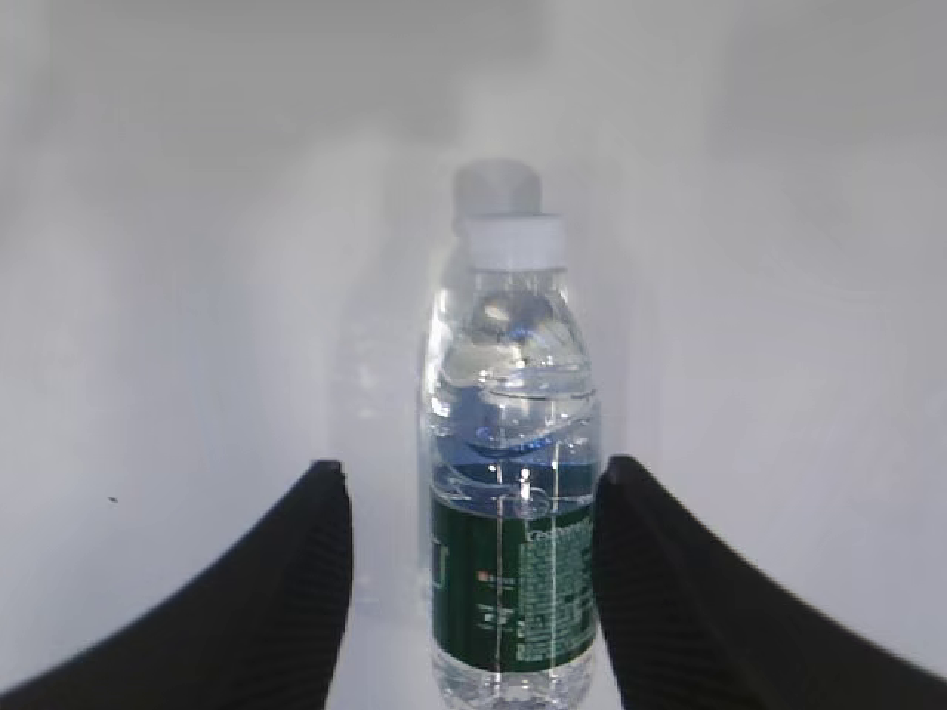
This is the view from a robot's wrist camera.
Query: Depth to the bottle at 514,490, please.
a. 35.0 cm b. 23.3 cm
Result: b. 23.3 cm
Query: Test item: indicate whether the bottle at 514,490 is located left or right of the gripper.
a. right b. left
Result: a. right
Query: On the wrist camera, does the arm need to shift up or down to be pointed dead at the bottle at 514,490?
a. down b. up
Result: a. down
